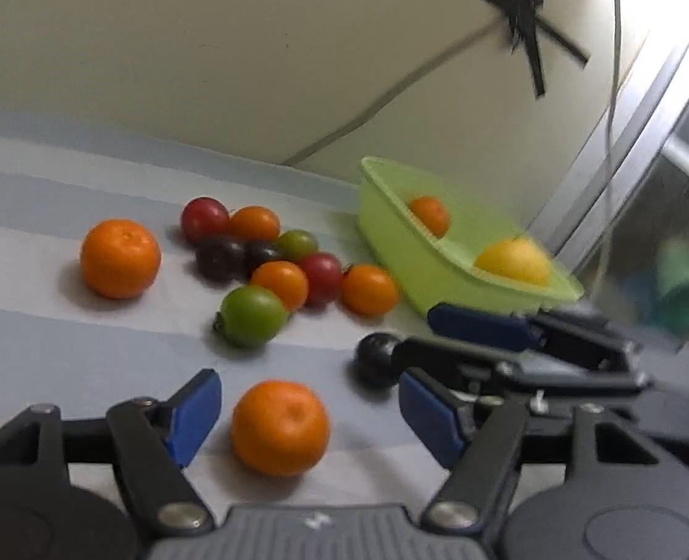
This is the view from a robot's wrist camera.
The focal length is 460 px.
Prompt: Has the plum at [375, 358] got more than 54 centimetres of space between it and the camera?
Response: no

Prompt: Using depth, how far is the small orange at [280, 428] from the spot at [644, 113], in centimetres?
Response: About 71 centimetres, straight-line.

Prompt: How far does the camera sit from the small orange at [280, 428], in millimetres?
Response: About 151 millimetres.

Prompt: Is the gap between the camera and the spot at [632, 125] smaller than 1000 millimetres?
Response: yes

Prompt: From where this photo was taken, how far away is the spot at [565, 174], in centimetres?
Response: 66 centimetres.

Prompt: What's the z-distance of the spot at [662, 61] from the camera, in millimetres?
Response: Approximately 519 millimetres.

